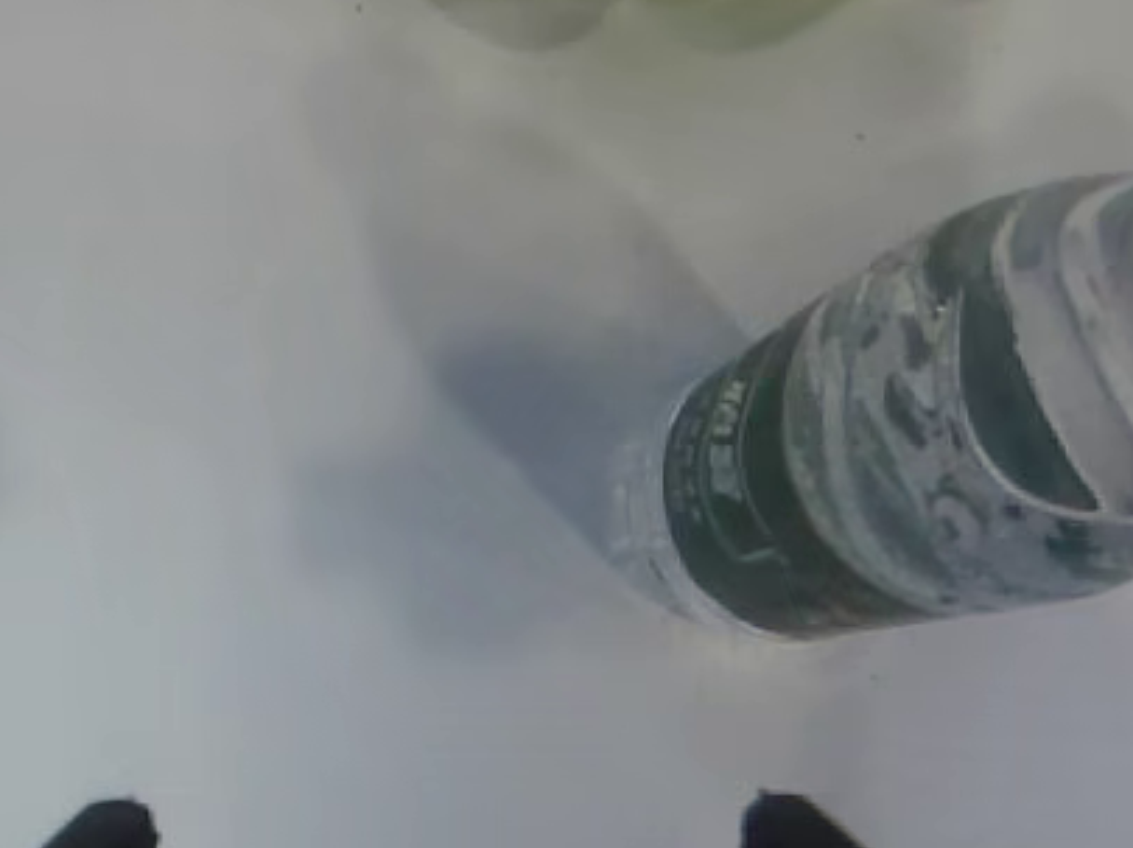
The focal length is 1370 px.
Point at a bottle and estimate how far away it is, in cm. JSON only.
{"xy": [1058, 390], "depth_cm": 17.1}
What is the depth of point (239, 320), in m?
0.289
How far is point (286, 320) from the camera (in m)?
0.291
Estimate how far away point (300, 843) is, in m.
0.275
